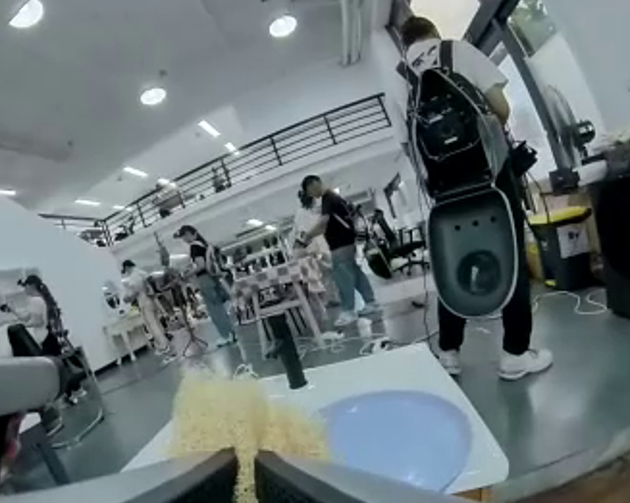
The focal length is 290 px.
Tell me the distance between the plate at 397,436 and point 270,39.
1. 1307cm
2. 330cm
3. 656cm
3.
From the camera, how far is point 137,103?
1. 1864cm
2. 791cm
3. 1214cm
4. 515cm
4.
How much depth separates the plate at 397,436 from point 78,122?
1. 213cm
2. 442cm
2.
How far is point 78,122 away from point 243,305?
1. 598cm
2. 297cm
1.
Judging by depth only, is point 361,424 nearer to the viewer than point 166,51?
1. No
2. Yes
2.
